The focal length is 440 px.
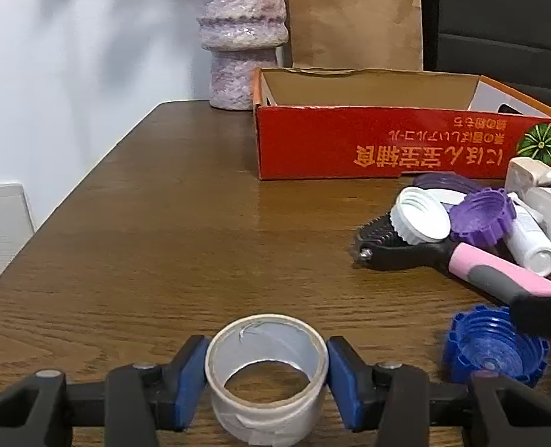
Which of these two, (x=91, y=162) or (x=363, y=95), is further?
(x=91, y=162)

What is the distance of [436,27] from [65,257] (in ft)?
1.863

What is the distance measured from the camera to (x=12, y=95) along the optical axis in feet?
2.416

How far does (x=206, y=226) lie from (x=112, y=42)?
536mm

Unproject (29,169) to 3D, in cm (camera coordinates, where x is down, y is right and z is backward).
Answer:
(-11.5, -50.8, -81.3)

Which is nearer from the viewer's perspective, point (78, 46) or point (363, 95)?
point (363, 95)

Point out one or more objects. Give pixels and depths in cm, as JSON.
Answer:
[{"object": "white tape roll", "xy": [267, 379], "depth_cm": 20.2}, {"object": "wooden table", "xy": [165, 245], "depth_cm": 31.0}, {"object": "brown paper bag", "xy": [355, 5], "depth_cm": 59.8}, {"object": "black paper bag", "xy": [503, 2], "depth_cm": 53.6}]

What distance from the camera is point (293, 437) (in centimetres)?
13.4

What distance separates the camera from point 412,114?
37.1 centimetres

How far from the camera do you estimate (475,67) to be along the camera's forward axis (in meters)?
0.583

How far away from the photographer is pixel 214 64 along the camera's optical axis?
0.623 m

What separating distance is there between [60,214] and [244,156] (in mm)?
198

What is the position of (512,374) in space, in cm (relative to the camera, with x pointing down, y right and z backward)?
(6.9, 10.9, -17.4)

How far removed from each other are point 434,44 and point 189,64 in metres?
0.401

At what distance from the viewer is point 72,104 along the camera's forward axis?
0.749 metres

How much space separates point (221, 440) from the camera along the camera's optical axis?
0.559 feet

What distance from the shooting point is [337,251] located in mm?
299

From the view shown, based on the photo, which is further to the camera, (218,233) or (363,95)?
(363,95)
